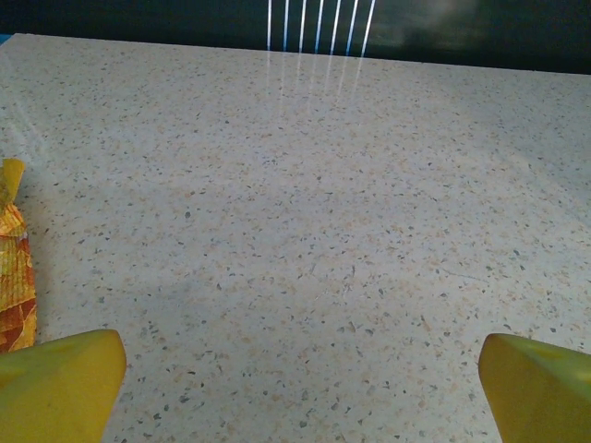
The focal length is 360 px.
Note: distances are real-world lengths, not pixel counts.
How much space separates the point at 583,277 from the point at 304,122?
0.738 ft

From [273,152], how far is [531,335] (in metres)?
0.201

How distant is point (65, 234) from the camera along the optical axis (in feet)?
0.689

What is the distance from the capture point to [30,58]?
1.121 ft

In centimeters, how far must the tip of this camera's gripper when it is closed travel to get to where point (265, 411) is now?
8.2

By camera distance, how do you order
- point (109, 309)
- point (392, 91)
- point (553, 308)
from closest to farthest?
1. point (109, 309)
2. point (553, 308)
3. point (392, 91)

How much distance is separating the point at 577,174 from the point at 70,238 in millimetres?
372

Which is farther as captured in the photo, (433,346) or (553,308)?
(553,308)

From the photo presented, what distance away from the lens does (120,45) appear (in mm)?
375

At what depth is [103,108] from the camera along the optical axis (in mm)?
298

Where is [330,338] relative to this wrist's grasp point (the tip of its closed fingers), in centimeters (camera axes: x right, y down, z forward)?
(1.6, 2.5, 8.8)

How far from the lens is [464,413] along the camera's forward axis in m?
0.162

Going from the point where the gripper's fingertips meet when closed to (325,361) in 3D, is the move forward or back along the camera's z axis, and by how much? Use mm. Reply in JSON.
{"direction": "forward", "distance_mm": 80}

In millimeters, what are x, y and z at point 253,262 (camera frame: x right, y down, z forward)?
(-24, 24, 208)

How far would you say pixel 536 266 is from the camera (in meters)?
0.223

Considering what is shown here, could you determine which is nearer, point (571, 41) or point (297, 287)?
point (297, 287)

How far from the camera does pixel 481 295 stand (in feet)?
0.673

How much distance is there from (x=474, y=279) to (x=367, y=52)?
312 millimetres

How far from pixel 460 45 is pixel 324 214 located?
0.322 m

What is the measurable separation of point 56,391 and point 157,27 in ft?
1.369

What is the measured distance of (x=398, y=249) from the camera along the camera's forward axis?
0.731 feet

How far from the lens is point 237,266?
205 millimetres

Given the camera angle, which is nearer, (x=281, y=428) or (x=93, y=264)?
(x=281, y=428)

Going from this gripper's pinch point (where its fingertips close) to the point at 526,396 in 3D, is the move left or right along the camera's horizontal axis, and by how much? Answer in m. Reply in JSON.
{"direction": "right", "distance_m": 0.048}

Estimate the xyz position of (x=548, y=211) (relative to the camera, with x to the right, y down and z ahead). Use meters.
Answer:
(0.183, -0.007, 0.257)

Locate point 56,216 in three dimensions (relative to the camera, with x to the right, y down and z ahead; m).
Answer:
(-0.147, -0.003, 0.219)

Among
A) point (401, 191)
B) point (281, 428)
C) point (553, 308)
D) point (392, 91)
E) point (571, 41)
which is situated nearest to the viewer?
point (281, 428)
